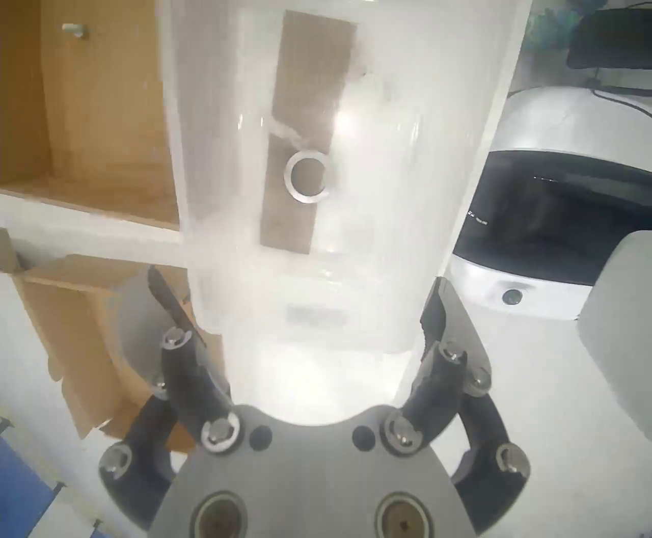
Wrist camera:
The point at [558, 433] is at a depth of 1.285 metres.
The brown card strip at [305, 102] is at a depth of 0.224 metres.
Comparing the point at [280, 135] and the point at [483, 451], the smaller distance from the camera belongs to the point at [483, 451].
The point at [163, 175] lies at roughly 0.257 metres from the camera.
Out of the point at [449, 109] and the point at [579, 238], closest to the camera is the point at [449, 109].
The point at [542, 207] appears at a camera distance of 0.593 metres.
Measured in 3D, the distance from the brown card strip at [305, 102] to the point at [449, 109] is 0.133 metres.
